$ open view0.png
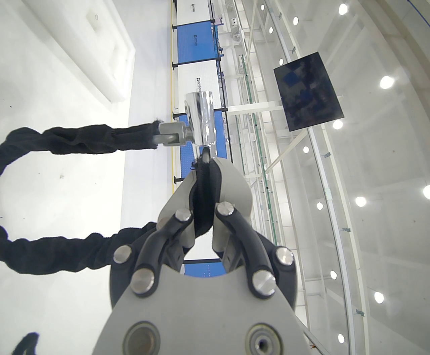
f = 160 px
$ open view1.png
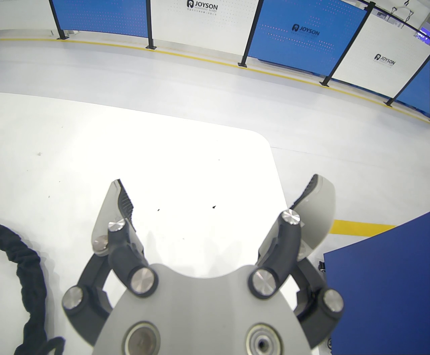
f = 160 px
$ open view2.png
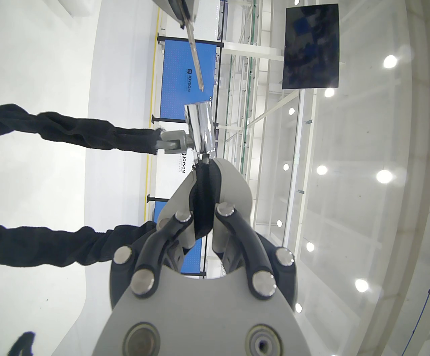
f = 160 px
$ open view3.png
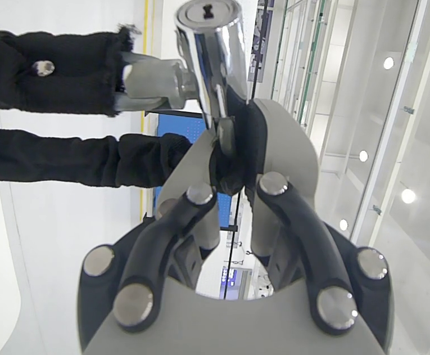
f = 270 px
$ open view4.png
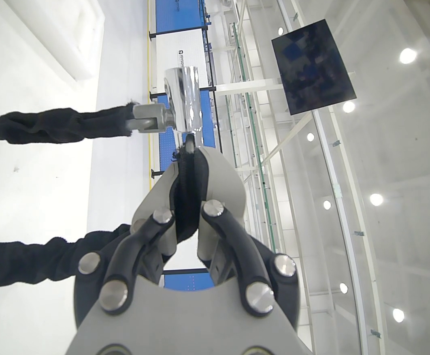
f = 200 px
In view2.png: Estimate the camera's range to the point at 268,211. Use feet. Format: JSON {"result_ft": 15.9}
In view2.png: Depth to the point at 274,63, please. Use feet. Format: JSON {"result_ft": 13.6}
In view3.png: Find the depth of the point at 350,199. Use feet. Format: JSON {"result_ft": 15.7}
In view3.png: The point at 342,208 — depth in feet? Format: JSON {"result_ft": 16.6}
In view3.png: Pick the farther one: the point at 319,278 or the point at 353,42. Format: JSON {"result": "point at 353,42"}
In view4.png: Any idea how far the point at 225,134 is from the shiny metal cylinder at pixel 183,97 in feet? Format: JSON {"result_ft": 17.6}
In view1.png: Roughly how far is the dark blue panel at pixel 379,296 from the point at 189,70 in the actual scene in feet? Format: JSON {"result_ft": 8.2}
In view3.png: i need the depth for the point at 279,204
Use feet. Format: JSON {"result_ft": 0.3}
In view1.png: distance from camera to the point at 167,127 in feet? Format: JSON {"result_ft": 1.3}
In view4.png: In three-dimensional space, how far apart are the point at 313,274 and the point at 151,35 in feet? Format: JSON {"result_ft": 18.8}
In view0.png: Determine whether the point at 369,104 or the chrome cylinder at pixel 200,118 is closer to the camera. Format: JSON {"result": "chrome cylinder at pixel 200,118"}
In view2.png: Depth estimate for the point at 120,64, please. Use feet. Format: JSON {"result_ft": 5.2}
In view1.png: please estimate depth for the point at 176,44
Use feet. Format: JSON {"result_ft": 7.4}
